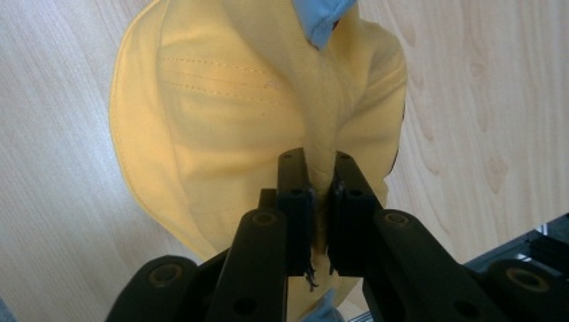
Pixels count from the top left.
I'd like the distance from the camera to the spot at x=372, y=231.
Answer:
roughly 0.072 m
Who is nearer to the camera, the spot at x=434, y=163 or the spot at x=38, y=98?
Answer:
the spot at x=38, y=98
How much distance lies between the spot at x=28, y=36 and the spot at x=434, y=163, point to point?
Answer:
roughly 0.318 m
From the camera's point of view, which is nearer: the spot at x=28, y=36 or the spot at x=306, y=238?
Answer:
the spot at x=306, y=238
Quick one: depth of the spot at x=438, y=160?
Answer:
roughly 0.268 m
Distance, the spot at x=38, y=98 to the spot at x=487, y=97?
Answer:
roughly 0.355 m
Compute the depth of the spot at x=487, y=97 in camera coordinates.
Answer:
roughly 0.267 m
